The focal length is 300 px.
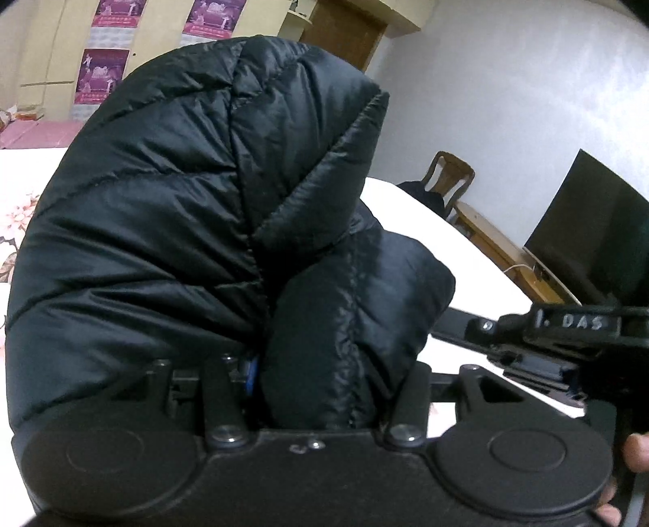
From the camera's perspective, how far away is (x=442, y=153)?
2.08m

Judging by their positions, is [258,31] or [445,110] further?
[445,110]

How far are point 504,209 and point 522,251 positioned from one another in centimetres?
31.4

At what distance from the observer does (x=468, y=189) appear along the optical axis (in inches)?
79.19

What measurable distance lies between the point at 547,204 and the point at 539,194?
8.6cm

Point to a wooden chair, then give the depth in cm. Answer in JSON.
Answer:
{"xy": [450, 178], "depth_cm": 206.8}

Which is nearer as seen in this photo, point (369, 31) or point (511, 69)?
point (511, 69)

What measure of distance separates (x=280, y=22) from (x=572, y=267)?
255.2 centimetres

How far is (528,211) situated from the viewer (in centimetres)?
164.2

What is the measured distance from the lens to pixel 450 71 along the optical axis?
1912mm

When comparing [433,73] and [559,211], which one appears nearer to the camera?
[559,211]

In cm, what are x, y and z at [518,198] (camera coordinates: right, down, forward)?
(130.8, -55.1, 168.8)

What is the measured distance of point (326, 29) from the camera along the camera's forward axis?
2109mm

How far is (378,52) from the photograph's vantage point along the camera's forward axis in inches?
97.29

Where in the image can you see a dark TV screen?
(592, 227)

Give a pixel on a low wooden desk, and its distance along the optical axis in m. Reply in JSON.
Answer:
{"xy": [499, 247], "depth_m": 1.578}

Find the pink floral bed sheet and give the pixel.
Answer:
[467,264]

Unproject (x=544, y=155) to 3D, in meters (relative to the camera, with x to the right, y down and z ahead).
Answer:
(1.436, -0.815, 1.464)

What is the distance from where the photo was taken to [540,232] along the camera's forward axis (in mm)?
1490

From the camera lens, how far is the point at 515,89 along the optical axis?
150.8cm

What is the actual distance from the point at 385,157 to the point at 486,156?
1009 mm

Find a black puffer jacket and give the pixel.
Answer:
(183, 203)
